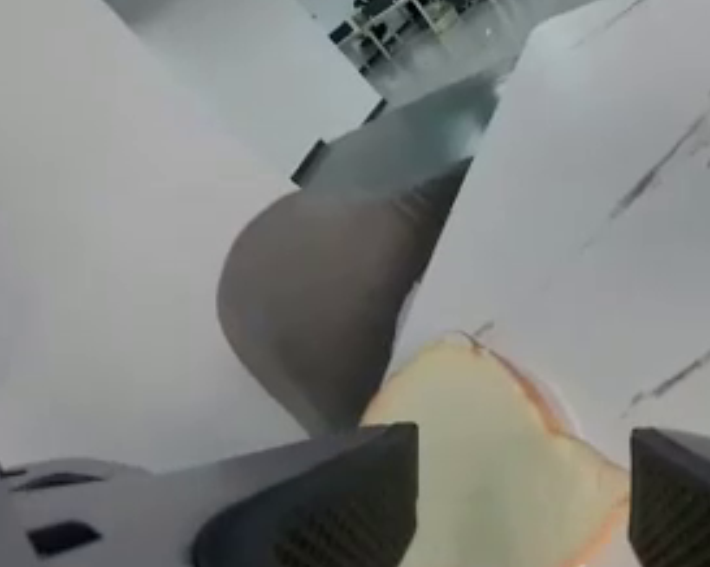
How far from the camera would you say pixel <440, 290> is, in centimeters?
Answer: 28.7cm.
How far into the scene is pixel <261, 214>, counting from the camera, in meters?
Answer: 0.591m.
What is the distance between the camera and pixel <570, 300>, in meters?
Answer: 0.196m.
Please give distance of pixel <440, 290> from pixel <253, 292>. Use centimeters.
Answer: 33.1cm.
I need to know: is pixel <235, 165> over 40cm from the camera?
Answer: Yes.
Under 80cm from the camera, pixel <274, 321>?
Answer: Yes.
